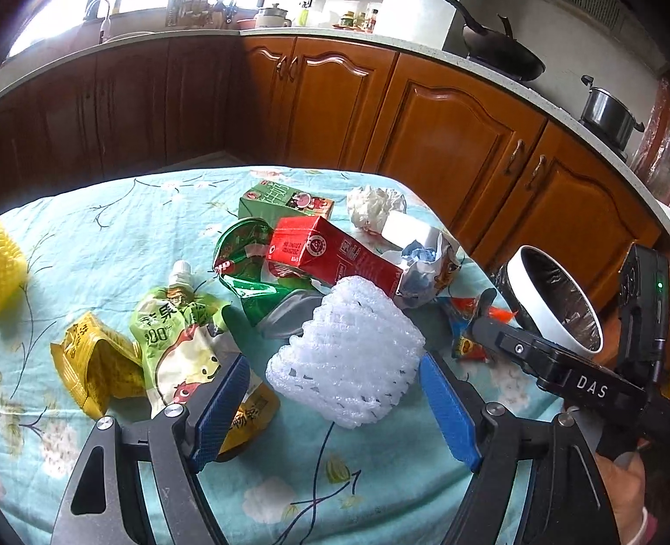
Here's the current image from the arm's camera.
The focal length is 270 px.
Query: How far off is the point at (342, 145) from whoever took this picture? Answer in cm. Roughly is fine.
Result: 91 centimetres
Query: How far off is the point at (391, 193) from whoever took this picture? Answer in cm. Roughly is fine.
Result: 29 centimetres
Query: How far off is the point at (250, 215) from whoever took this picture? Answer in cm. Roughly is fine.
Result: 27 centimetres
Query: How far off is the point at (251, 153) from whoever took this picture? Answer in cm. Roughly is fine.
Result: 127 centimetres
Query: How far off is the point at (479, 324) from whoever took this picture? Answer in cm. Roughly is fine.
Result: 17 centimetres
